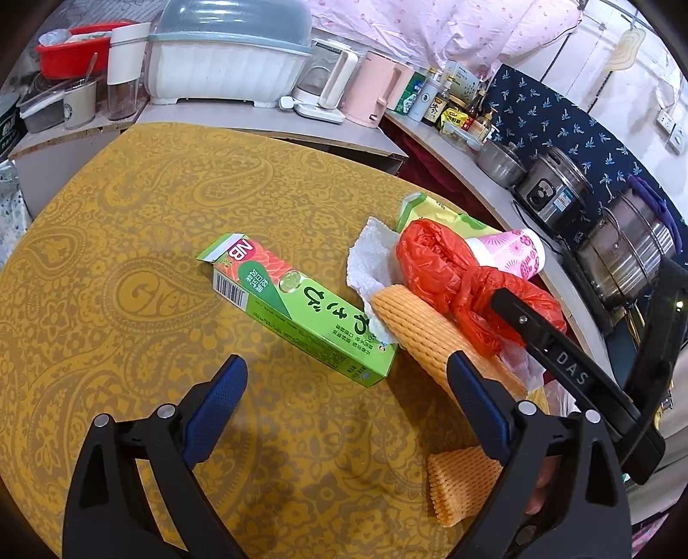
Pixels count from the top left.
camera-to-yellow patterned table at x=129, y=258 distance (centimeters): 17
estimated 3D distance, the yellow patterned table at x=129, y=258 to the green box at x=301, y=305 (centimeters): 16
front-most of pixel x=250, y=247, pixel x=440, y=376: pixel x=440, y=376
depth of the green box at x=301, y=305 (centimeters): 18
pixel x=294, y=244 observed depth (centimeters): 26
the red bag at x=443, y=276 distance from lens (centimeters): 20
